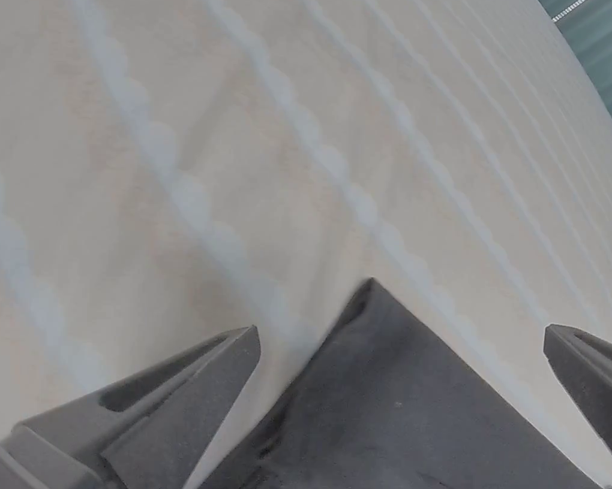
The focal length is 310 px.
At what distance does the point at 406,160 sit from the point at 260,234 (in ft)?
0.38

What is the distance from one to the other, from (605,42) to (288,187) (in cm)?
159.3

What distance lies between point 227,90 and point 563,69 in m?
0.84

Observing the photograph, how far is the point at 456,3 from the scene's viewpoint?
1.037ft

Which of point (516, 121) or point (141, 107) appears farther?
point (516, 121)

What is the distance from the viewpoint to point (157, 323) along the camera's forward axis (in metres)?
0.13

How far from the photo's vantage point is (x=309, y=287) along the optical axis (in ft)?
0.53

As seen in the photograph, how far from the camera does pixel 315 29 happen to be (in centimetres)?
19.7

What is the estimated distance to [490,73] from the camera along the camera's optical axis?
297 mm

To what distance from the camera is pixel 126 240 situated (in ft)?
0.43

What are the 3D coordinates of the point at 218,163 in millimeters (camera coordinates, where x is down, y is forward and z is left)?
(-38, 155, 45)

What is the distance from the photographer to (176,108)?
14.9 cm

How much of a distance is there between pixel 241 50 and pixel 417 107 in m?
0.14

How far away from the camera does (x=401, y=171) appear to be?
20.2cm

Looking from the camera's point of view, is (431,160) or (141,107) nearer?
(141,107)

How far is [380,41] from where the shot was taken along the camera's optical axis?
0.22 meters

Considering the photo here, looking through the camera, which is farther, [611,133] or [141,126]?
[611,133]

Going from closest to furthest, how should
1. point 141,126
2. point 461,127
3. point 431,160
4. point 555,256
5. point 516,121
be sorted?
point 141,126
point 431,160
point 461,127
point 555,256
point 516,121

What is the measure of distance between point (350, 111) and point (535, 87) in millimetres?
400

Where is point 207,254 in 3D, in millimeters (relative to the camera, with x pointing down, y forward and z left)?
(5, 146, 45)

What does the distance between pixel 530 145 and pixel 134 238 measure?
1.291 ft

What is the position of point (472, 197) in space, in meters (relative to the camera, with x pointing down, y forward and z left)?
(-0.036, 0.227, -0.134)

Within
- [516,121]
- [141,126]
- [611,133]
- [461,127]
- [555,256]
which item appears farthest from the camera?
[611,133]
